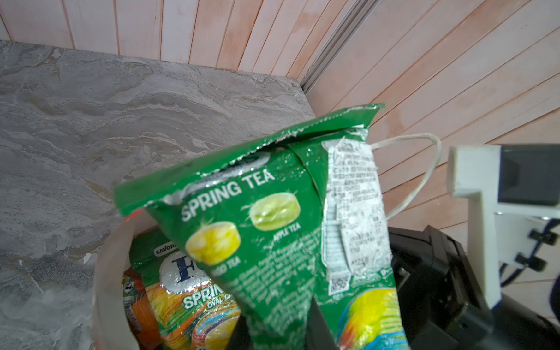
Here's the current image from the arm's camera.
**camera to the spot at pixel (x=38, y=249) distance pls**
0.271m

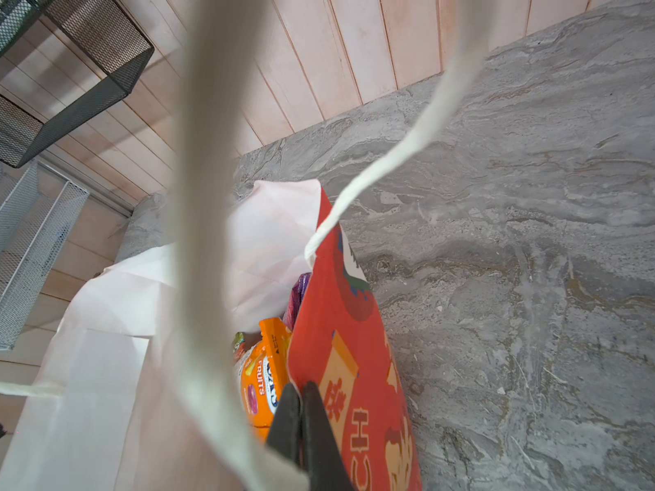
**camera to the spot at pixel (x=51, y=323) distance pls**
0.570m

